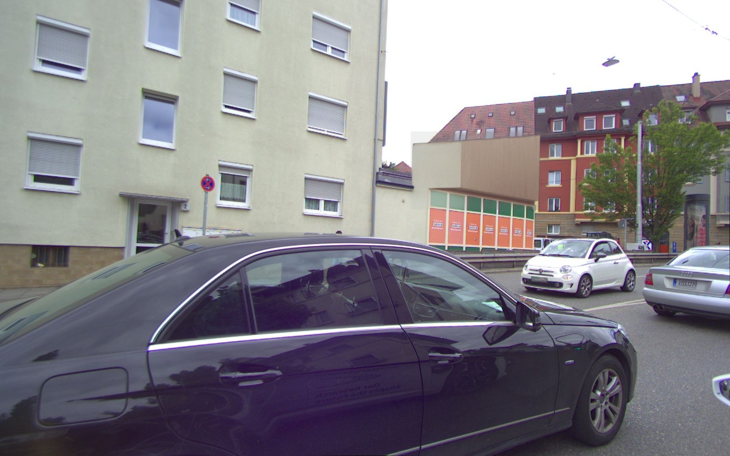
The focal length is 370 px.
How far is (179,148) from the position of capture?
1128 cm

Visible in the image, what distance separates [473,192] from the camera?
1818cm

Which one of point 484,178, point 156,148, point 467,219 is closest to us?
point 156,148

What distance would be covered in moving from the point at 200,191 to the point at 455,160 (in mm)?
44033

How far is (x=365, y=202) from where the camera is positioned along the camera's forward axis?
48.9ft

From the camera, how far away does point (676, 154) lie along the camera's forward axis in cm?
2299

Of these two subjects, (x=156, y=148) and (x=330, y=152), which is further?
(x=330, y=152)

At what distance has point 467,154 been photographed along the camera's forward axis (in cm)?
5096

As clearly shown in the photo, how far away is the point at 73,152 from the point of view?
999 cm

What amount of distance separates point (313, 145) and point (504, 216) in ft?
36.7

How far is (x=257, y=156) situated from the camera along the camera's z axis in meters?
12.5

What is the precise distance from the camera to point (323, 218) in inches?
548

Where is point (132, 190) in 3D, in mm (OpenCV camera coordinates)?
(-6658, -1092, 10590)

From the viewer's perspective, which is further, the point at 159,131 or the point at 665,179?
the point at 665,179

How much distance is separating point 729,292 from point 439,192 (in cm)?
1173

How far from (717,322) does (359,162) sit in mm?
11244

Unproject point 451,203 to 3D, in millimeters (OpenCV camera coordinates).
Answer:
(3896, -1223, 17489)

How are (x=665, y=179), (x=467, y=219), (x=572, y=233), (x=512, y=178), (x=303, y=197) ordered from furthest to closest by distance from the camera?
1. (x=512, y=178)
2. (x=572, y=233)
3. (x=665, y=179)
4. (x=467, y=219)
5. (x=303, y=197)

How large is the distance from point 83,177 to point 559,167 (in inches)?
1926

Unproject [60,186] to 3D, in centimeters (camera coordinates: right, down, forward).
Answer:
(-810, -111, 986)

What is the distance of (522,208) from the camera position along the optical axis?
20.5m

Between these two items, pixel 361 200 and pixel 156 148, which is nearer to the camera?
pixel 156 148

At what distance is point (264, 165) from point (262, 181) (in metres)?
0.54
